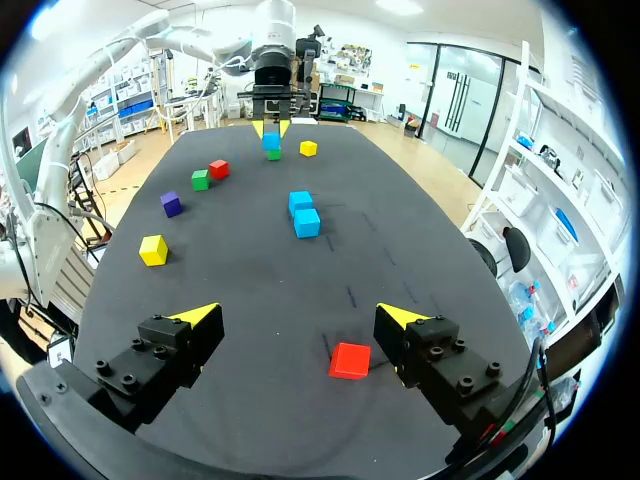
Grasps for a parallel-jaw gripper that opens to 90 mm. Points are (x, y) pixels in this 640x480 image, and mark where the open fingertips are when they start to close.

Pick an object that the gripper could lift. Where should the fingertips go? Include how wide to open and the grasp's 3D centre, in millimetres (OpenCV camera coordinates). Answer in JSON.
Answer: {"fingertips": [[288, 228], [322, 226]], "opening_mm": 53, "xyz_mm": [-1, -8, 311]}

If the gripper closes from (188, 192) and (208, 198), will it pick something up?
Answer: No

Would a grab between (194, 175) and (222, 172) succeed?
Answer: No

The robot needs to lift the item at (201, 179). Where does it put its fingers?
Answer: [[186, 186], [217, 181]]

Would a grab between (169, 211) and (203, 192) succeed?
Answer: No

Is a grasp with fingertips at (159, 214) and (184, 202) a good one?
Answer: Yes

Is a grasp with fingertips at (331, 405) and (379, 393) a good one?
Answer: No

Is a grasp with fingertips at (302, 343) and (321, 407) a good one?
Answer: No

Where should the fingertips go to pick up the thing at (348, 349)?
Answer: [[320, 360], [371, 367]]

